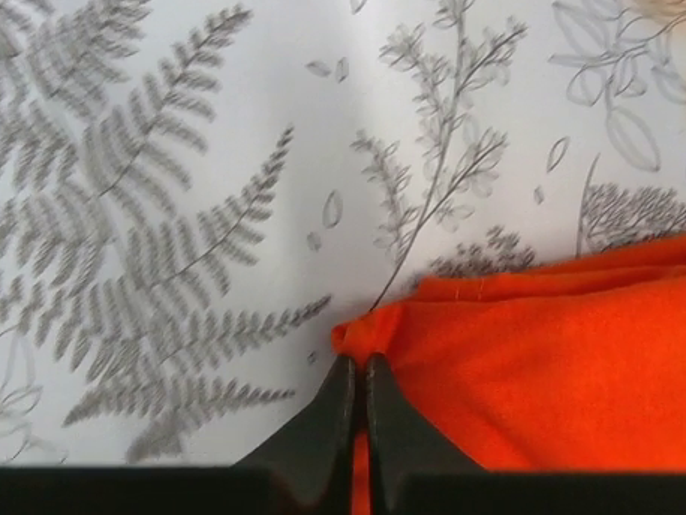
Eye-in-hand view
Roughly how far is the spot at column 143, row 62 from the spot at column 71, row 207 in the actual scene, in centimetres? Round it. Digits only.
4
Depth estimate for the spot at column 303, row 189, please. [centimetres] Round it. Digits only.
15
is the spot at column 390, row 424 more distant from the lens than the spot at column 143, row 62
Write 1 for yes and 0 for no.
0
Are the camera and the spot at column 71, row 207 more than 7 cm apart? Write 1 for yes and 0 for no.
1
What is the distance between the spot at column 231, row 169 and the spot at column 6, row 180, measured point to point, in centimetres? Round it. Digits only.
5
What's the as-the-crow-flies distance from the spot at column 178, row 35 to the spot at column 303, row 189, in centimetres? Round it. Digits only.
5
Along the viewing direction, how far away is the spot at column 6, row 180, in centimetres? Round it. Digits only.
15
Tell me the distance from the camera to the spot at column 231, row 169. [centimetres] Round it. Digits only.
15
